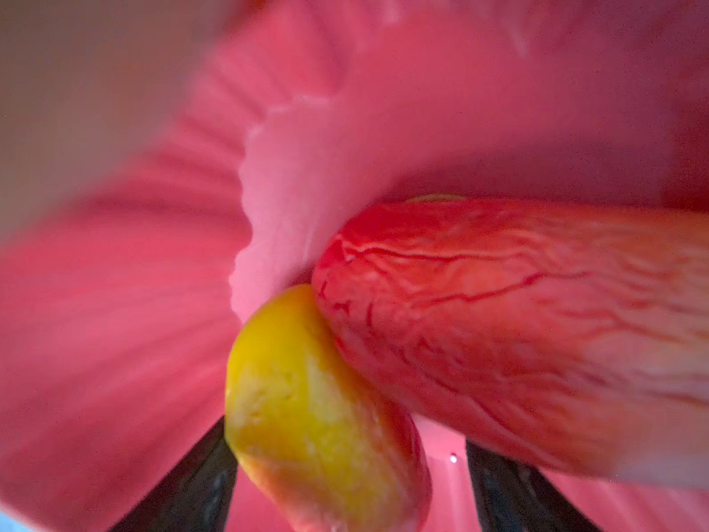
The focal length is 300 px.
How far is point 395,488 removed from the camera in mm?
76

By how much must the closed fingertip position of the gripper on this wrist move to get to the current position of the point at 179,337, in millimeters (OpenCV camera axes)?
(-56, -26, 2)

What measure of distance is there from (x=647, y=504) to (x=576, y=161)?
0.11m

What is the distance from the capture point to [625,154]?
0.07 metres

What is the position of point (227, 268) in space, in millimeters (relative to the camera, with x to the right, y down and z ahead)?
(-41, 1, 95)

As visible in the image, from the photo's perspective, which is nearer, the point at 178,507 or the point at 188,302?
the point at 178,507

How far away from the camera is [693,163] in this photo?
0.07 m

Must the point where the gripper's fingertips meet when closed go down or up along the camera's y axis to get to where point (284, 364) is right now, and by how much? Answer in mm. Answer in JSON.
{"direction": "up", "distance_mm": 25}

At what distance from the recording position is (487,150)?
0.07m

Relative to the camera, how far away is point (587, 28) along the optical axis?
0.200 feet

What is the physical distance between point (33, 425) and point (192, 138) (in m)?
0.09

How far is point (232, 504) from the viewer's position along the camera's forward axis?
0.11 metres

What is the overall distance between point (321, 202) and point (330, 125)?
19mm

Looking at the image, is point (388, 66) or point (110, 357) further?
point (110, 357)

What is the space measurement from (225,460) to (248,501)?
41 mm

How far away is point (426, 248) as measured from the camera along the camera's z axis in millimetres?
64

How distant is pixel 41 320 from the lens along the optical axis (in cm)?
7.6

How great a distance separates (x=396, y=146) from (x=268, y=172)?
0.116ft

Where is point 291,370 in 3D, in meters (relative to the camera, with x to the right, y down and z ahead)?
(-0.015, 0.024, 0.074)

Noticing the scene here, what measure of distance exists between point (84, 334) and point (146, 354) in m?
0.02

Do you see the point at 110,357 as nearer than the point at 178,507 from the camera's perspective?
No

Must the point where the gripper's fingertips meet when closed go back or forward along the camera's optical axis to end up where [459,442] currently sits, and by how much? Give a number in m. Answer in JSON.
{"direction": "forward", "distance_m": 0.021}

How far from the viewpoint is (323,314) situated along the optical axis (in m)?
0.07

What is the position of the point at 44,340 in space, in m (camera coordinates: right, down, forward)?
(-0.082, 0.018, 0.078)

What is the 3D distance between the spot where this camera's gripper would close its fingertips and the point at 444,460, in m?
0.05
